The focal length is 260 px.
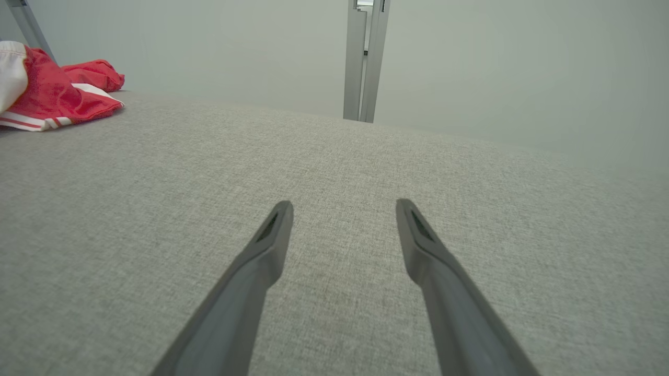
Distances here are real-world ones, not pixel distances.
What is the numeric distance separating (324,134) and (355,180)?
87 millimetres

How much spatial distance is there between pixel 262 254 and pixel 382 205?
110 mm

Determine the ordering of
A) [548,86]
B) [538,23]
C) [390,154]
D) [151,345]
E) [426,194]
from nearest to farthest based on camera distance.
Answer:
1. [151,345]
2. [426,194]
3. [390,154]
4. [538,23]
5. [548,86]

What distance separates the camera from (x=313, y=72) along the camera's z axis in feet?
1.94

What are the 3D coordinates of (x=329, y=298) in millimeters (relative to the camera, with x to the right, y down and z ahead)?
(-2, 53, 121)

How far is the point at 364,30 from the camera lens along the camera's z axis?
0.52 metres

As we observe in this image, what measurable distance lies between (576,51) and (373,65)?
14.31 inches

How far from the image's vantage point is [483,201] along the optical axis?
18.5 centimetres

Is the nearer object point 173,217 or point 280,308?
point 280,308

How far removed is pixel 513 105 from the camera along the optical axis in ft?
1.68

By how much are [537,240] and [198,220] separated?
0.21 m

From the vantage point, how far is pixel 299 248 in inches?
5.61

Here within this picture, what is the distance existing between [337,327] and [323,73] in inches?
22.59

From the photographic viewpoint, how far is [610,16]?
15.49 inches

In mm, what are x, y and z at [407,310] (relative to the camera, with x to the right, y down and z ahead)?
(35, 57, 118)

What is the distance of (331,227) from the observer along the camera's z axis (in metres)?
0.16

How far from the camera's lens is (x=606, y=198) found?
0.20 m

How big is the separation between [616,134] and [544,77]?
0.20 meters

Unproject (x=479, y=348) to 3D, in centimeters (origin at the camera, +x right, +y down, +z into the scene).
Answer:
(3.1, 3.5, 5.4)

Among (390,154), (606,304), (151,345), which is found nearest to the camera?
(151,345)

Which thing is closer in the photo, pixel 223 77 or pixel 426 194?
pixel 426 194

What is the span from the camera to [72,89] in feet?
0.87
